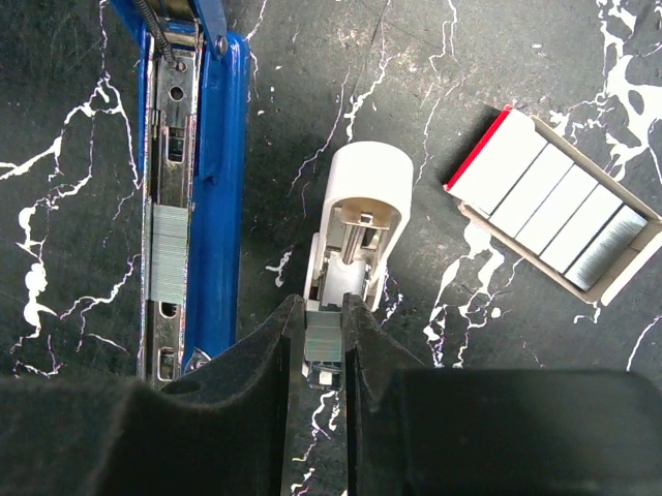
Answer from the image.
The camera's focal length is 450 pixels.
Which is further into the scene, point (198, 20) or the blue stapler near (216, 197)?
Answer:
the blue stapler near (216, 197)
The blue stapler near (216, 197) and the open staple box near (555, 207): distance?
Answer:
5.0 inches
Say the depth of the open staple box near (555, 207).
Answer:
6.5 inches
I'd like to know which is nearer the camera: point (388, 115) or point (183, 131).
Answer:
point (183, 131)
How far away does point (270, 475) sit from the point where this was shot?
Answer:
3.5 inches
